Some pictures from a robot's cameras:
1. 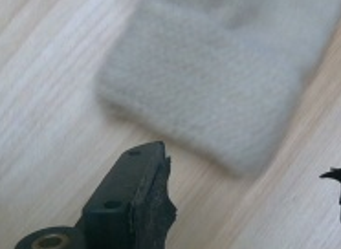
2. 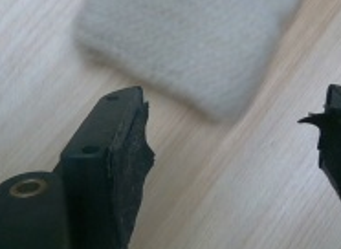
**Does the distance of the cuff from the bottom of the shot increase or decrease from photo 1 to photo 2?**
increase

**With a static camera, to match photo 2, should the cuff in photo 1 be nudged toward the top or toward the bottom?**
toward the top

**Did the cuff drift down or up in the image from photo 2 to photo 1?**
down

